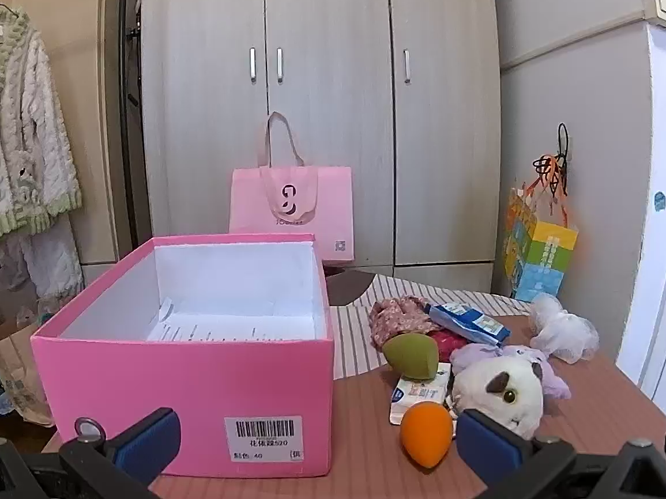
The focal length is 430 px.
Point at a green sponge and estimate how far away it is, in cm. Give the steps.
Pixel: (413, 355)
Edges: (384, 356), (438, 356)
Span in pixels = 438 − 384 = 54 px
Physical span ≈ 4.8 cm
Distance from the camera = focal length × physical span ÷ span in pixels = 430 × 4.8 ÷ 54 = 38.2 cm
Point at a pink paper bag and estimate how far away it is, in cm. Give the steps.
Pixel: (272, 199)
Edges: (241, 168), (352, 202)
Span in pixels = √((352 − 241)² + (202 − 168)²) = 116 px
Physical span ≈ 30.4 cm
Distance from the camera = focal length × physical span ÷ span in pixels = 430 × 30.4 ÷ 116 = 112.7 cm
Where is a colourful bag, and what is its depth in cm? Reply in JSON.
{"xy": [538, 248], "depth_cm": 84.2}
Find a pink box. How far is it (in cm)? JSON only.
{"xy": [214, 329], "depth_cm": 50.9}
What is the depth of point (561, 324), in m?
0.430
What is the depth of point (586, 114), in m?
0.741
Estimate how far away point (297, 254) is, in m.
0.511
